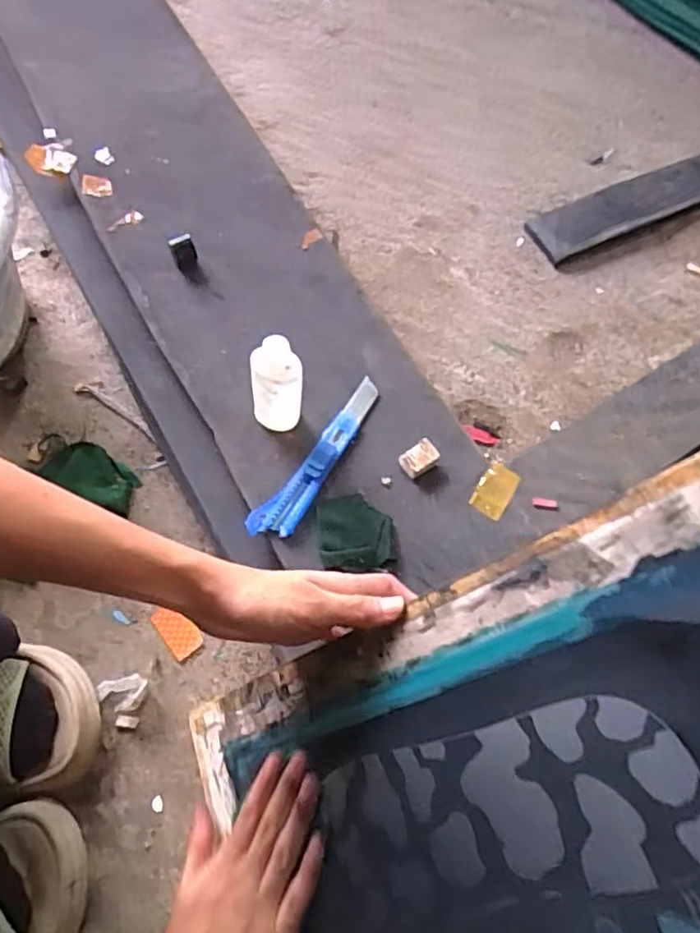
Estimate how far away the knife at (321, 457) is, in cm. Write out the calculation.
Edges: (377, 388), (253, 535)
True size across the line of sight ~ 15.7 cm
Size in the image = sqrt((377 - 253)**2 + (535 - 388)**2) = 192 px
Focal length ~ 630 px
Distance = focal length * true size / size in the image = 630 * 15.7 / 192 = 51.5 cm
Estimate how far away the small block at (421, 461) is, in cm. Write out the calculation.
Edges: (403, 471), (435, 447)
True size across the line of sight ~ 3.3 cm
Size in the image = sqrt((435 - 403)**2 + (471 - 447)**2) = 40 px
Distance = focal length * true size / size in the image = 630 * 3.3 / 40 = 52.0 cm
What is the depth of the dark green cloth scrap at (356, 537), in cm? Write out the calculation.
Edges: (316, 532), (396, 533)
True size across the line of sight ~ 6.2 cm
Size in the image = sqrt((396 - 316)**2 + (533 - 532)**2) = 80 px
Distance = focal length * true size / size in the image = 630 * 6.2 / 80 = 48.8 cm
